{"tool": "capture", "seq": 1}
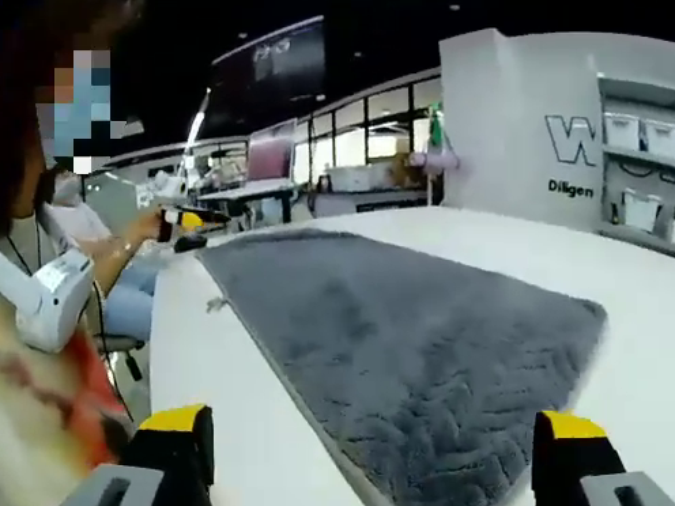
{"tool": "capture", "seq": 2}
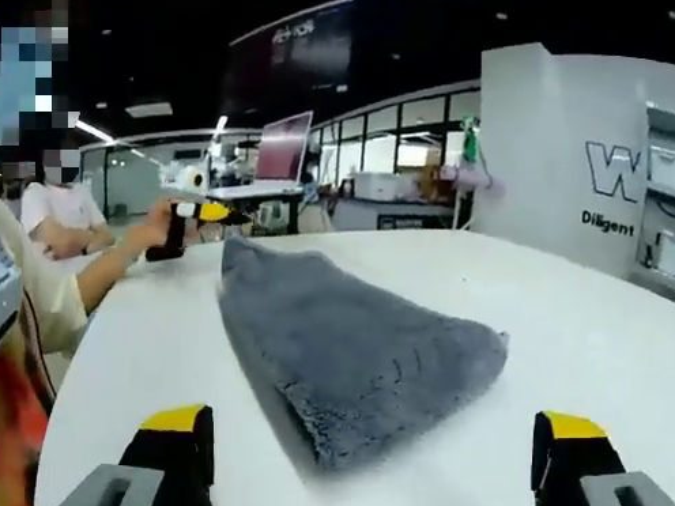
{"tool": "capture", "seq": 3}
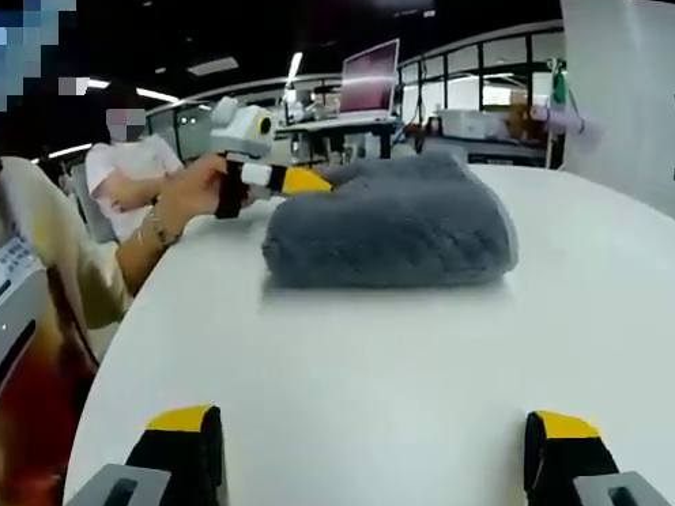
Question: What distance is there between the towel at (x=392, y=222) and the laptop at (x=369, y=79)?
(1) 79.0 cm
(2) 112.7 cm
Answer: 1

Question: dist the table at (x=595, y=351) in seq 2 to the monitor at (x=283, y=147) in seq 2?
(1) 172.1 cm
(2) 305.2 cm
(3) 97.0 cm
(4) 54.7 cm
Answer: 3

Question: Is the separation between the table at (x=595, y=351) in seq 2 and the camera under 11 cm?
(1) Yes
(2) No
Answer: 2

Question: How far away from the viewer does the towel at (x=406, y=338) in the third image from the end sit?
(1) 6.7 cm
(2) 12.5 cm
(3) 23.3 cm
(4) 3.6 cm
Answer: 3

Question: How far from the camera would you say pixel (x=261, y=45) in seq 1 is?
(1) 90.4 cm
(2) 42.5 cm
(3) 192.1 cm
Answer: 1

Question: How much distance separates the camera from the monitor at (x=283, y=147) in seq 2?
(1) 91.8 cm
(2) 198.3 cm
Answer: 1

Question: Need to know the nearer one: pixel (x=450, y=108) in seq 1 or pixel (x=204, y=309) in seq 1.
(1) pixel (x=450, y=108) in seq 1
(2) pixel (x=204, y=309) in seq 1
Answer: 2

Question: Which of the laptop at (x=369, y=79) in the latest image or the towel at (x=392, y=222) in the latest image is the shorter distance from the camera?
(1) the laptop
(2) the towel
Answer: 2

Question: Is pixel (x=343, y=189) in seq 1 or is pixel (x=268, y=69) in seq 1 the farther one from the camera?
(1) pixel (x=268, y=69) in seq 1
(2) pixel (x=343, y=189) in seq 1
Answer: 2

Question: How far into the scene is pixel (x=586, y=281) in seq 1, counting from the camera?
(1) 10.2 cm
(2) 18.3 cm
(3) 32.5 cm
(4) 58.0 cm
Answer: 3

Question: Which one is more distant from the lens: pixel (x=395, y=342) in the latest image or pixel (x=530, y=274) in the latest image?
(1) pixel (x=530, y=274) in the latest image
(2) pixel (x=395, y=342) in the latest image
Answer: 1

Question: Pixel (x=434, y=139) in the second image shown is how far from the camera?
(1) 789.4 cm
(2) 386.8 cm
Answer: 2

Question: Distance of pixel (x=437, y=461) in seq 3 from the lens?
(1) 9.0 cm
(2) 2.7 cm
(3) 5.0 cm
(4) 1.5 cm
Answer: 1

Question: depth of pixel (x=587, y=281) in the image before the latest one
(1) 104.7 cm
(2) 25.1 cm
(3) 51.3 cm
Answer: 3

